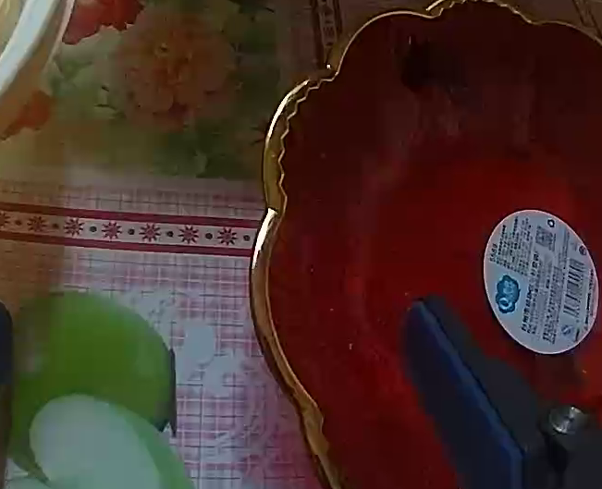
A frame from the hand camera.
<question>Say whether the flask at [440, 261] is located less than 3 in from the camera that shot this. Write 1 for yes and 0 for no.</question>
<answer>I don't see the flask anywhere in the frame.</answer>
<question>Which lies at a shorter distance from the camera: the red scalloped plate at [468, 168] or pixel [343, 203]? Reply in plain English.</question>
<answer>That would be pixel [343, 203].</answer>
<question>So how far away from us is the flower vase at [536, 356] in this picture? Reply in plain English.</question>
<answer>I can't answer that: there isn't a flower vase in the photo.</answer>
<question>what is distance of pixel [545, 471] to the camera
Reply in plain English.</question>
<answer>Roughly 2.9 in.</answer>
